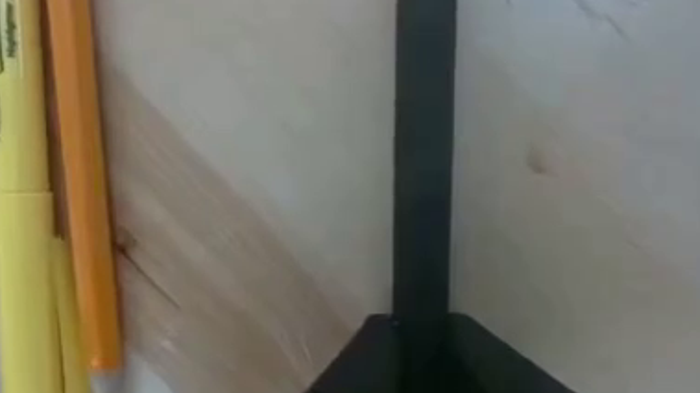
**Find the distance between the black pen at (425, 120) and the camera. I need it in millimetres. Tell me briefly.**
Its depth is about 94 mm.

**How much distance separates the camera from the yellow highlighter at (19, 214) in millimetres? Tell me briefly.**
101 mm or so.

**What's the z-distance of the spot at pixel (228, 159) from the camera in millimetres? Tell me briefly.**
The spot at pixel (228, 159) sits about 101 mm away.

